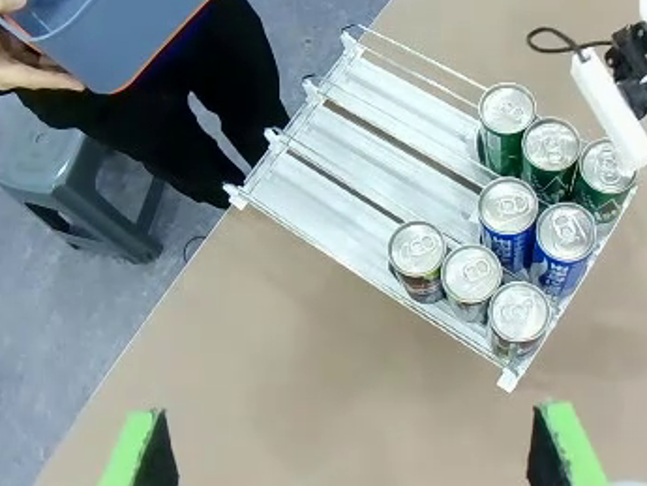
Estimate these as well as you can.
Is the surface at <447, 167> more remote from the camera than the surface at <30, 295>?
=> no
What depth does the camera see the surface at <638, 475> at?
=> In this image, the depth of the surface at <638, 475> is roughly 58.4 centimetres.
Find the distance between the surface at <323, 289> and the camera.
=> From the lens, the surface at <323, 289> is about 72.0 centimetres away.
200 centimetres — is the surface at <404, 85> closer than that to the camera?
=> yes
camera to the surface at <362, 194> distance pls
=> Along the camera's viewing axis, the surface at <362, 194> is 73.6 centimetres out.
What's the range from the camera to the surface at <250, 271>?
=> In this image, the depth of the surface at <250, 271> is roughly 74.8 centimetres.
